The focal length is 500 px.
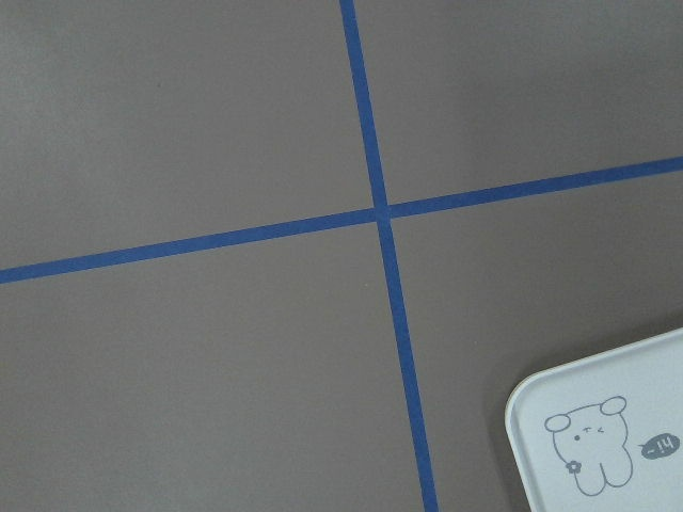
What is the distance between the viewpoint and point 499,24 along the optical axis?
1.176 ft

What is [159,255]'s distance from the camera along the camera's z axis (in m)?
0.36

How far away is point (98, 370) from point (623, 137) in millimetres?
415

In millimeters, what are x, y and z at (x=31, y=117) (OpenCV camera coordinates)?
(-227, -103, 360)

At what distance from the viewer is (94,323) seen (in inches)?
14.13

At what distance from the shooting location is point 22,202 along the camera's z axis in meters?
0.36

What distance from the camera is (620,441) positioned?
1.153 ft

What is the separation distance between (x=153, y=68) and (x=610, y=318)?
37.6 centimetres

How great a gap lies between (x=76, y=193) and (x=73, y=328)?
3.84 inches

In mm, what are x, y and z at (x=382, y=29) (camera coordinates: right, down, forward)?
(29, -166, 359)

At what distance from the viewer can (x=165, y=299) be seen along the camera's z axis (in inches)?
14.12

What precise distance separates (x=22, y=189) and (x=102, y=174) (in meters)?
0.06

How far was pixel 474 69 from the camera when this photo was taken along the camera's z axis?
14.10 inches

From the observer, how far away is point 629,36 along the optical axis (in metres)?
0.36

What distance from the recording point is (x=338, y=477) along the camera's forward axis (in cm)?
35.6

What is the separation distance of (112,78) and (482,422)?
36.6cm

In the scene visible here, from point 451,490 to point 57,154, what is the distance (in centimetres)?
37.5

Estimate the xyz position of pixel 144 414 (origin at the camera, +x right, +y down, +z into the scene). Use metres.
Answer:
(-0.143, 0.112, 0.358)
